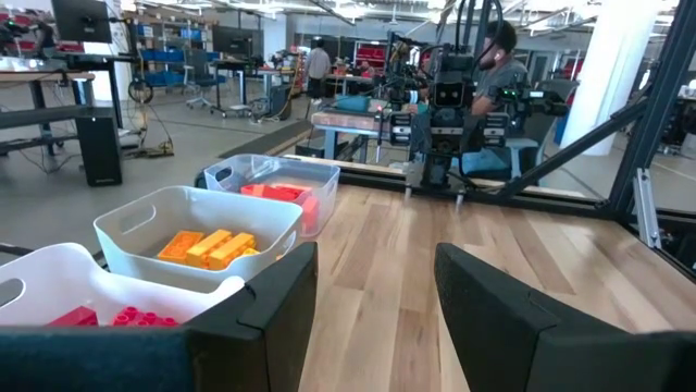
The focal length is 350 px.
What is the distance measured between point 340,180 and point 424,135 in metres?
0.22

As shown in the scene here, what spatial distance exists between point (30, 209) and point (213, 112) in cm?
305.0

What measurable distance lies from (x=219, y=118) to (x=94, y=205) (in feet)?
9.13

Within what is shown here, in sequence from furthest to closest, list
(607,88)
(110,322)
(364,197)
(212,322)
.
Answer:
(607,88)
(364,197)
(110,322)
(212,322)

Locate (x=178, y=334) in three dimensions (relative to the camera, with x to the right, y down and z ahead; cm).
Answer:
(-1.7, 1.4, 3.6)

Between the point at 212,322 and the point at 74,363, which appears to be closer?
the point at 74,363

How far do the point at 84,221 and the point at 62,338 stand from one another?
2.80 metres

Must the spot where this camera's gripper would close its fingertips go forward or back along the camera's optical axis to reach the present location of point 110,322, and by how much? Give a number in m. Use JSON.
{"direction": "forward", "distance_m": 0.213}

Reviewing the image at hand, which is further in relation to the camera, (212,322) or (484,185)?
(484,185)

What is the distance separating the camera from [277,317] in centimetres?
6.3

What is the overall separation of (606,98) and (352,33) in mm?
2781

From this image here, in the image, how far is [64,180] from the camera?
2.88 m

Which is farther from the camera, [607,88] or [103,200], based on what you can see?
[607,88]

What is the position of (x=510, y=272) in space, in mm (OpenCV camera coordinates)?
(218, 100, 479)

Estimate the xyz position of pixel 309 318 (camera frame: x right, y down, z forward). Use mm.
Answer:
(-11, 31, 91)

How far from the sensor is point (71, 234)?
208.3 centimetres

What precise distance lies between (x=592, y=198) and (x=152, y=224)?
0.82 meters

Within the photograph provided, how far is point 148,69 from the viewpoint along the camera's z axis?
4380mm

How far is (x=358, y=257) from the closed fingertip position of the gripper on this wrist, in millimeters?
384

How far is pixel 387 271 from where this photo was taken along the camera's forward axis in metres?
0.46

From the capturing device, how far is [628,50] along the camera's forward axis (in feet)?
10.97

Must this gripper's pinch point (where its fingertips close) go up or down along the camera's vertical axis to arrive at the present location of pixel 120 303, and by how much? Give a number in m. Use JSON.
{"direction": "down", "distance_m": 0.074}

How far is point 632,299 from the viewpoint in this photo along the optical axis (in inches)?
17.28

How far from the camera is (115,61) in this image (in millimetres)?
3497

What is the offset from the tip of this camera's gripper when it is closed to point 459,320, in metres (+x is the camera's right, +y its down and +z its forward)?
(0.018, 0.012, -0.020)

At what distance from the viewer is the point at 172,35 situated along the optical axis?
4.21 m

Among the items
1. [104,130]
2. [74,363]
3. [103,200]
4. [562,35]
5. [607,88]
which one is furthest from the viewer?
[562,35]
